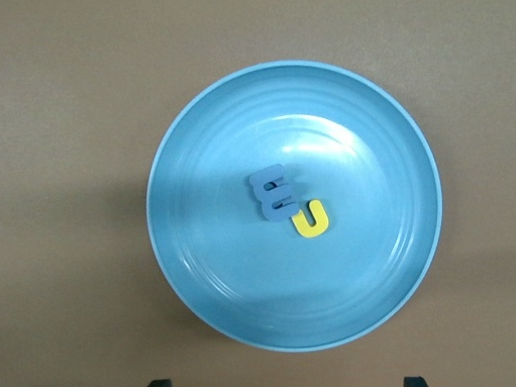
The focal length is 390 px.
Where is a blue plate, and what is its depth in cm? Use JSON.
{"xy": [278, 289], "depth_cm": 29.2}
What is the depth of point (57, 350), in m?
0.30
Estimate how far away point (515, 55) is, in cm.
26.4
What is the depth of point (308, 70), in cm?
24.1
